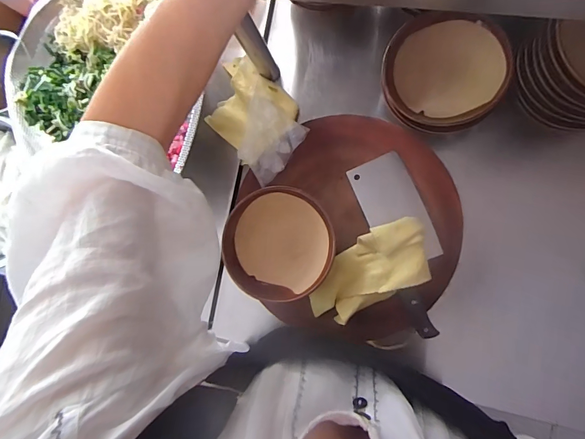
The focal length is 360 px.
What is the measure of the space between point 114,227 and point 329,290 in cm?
43.4

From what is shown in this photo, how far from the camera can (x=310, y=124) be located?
64.0cm

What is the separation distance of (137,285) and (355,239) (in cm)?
44.5

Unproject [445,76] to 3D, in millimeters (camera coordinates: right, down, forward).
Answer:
(249, -233, 585)

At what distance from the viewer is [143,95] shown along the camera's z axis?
0.908 ft

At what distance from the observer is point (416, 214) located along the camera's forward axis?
58.7 centimetres

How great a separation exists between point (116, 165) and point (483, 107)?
0.535 m

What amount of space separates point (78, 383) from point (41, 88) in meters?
0.664

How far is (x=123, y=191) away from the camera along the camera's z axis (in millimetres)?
261

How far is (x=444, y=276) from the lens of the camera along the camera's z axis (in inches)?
23.18

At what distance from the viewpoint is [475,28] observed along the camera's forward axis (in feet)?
1.779

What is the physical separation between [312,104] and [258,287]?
1.176 ft

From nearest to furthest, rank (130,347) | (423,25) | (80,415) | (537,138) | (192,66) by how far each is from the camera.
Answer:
(80,415)
(130,347)
(192,66)
(423,25)
(537,138)

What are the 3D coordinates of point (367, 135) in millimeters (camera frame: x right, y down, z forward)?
(130, -147, 623)

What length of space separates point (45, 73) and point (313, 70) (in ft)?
1.650

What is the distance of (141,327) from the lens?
8.86 inches

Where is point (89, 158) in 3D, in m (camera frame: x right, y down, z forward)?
(-0.137, -0.041, 0.241)

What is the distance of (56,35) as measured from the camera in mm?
667

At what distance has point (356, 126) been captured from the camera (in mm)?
626

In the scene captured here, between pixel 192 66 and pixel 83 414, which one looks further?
pixel 192 66

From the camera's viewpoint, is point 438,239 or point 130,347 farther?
point 438,239

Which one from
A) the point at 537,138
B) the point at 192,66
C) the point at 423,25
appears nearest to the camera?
the point at 192,66
